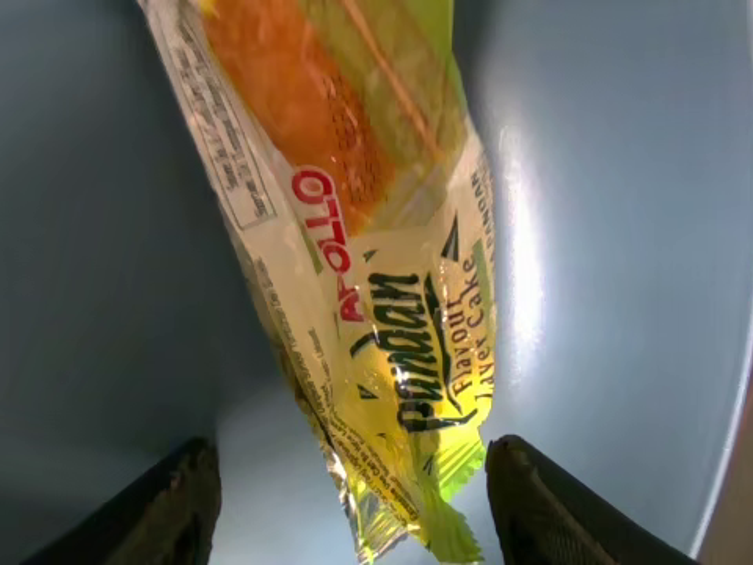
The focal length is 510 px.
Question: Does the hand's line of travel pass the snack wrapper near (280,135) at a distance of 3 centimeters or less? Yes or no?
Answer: no

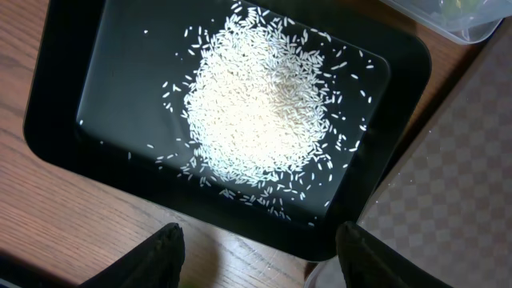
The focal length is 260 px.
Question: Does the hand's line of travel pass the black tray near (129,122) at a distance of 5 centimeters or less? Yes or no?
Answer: no

